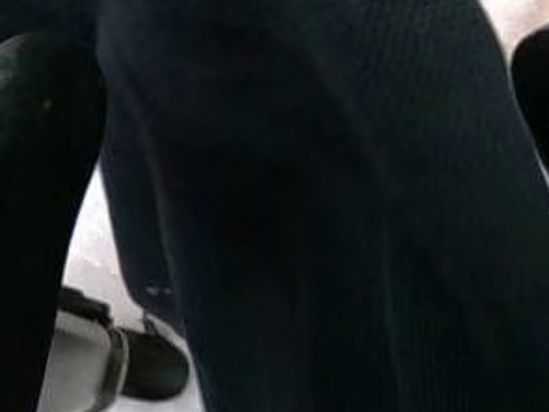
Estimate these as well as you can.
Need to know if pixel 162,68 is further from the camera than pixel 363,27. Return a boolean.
True

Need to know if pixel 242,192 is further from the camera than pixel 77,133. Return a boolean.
True

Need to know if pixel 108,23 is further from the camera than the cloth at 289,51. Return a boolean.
True

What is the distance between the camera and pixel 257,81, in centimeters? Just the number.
8.9

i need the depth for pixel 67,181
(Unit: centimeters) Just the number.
8.3

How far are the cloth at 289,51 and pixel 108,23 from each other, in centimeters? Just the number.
3.5

